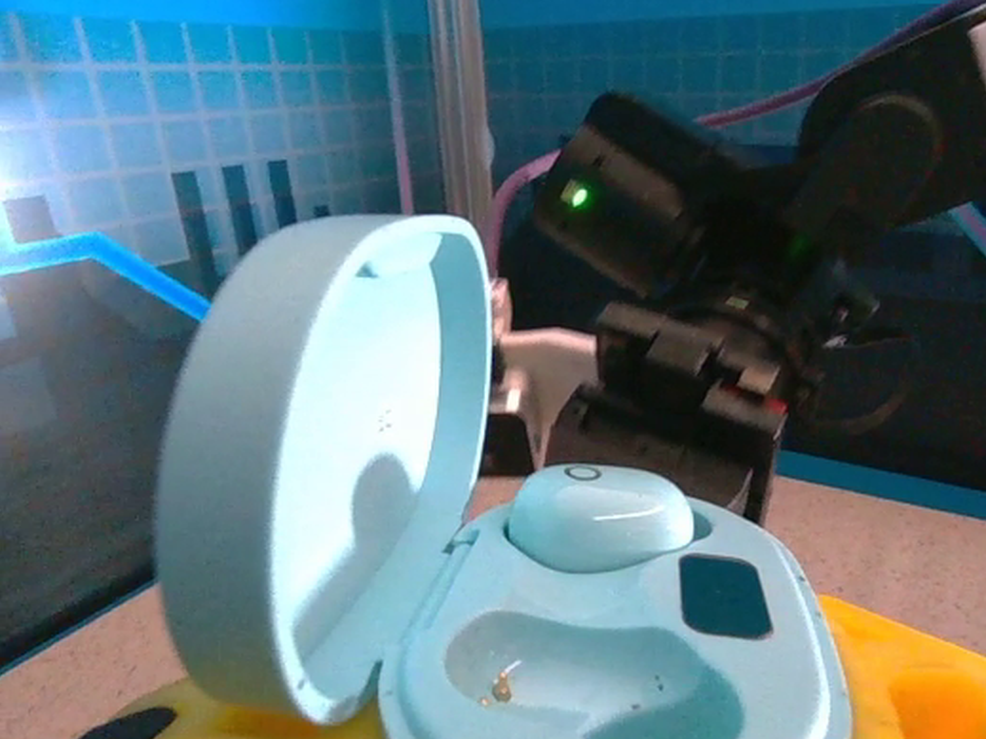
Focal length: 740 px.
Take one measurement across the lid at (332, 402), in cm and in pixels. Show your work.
True size ≈ 3.7 cm
Endpoints: (262, 705), (375, 217)
Size in pixels = √((375 − 262)² + (705 − 217)²) = 501 px
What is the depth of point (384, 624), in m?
0.07
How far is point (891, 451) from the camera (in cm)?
70.6
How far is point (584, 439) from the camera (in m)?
0.22
